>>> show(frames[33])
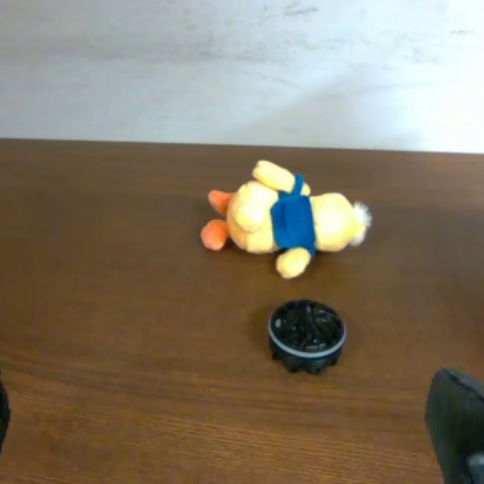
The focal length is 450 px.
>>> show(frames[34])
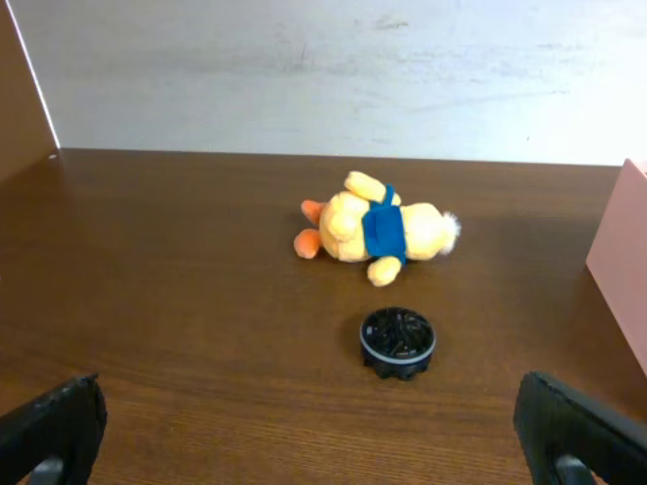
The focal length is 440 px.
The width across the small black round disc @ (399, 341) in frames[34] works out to 5.1 cm.
